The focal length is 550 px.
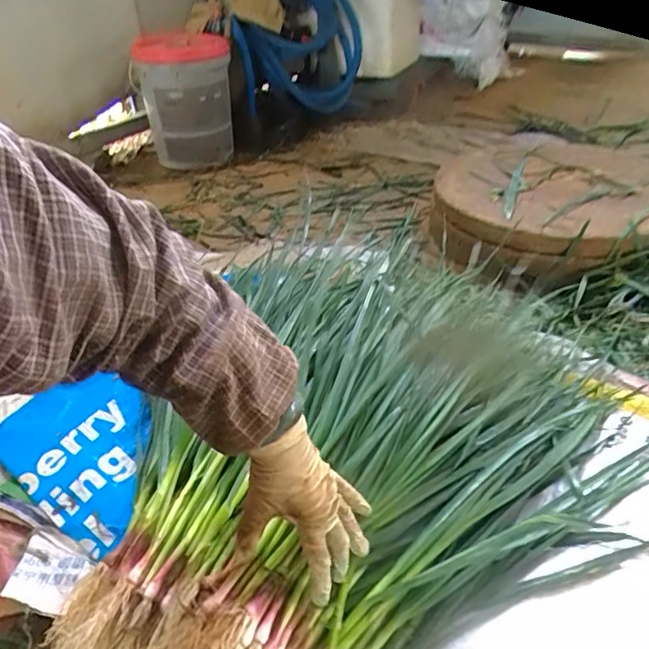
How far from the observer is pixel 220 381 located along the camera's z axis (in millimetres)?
418

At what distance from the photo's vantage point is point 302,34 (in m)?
1.664

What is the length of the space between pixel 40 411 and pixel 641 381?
35.11 inches

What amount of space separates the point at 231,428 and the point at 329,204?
1032 millimetres

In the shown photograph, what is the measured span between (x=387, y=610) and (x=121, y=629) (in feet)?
0.807

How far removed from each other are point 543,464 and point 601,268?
484mm

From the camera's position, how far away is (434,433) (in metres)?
0.617

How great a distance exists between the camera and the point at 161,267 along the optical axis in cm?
38.5

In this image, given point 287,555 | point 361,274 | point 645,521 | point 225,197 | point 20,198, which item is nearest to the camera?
point 20,198

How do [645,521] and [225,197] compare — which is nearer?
[645,521]

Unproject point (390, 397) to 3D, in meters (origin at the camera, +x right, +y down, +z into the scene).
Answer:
(0.072, 0.081, 0.609)

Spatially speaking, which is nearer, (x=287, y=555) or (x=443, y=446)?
(x=287, y=555)

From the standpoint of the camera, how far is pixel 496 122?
1.462 meters

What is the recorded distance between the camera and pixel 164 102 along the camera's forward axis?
1.637 meters

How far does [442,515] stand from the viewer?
0.596 meters

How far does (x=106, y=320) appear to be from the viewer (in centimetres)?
33.9

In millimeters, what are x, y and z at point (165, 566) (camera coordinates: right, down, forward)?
(-153, 232, 531)

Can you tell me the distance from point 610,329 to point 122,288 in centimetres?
85.9

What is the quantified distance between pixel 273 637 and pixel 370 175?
4.257ft

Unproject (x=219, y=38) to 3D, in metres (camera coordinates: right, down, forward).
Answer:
(-0.327, -0.889, 1.719)

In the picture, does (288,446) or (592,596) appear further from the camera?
(592,596)

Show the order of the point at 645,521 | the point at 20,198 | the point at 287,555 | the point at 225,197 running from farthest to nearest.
the point at 225,197 → the point at 645,521 → the point at 287,555 → the point at 20,198

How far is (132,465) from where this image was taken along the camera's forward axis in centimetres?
76.9
